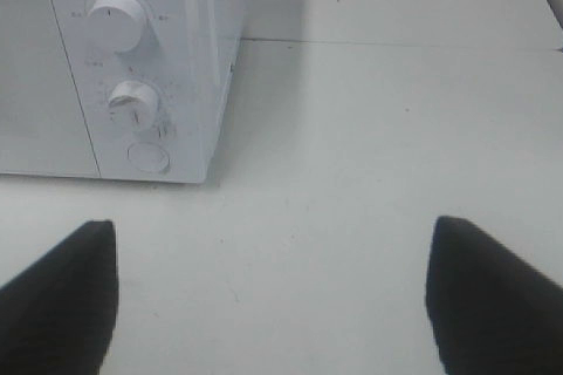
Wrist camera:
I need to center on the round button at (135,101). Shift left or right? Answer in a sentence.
From the hand's current position, the round button at (135,101) is to the left.
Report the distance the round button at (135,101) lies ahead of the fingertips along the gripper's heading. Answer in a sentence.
Along the gripper's pointing direction, the round button at (135,101) lies ahead of the fingertips by 303 millimetres.
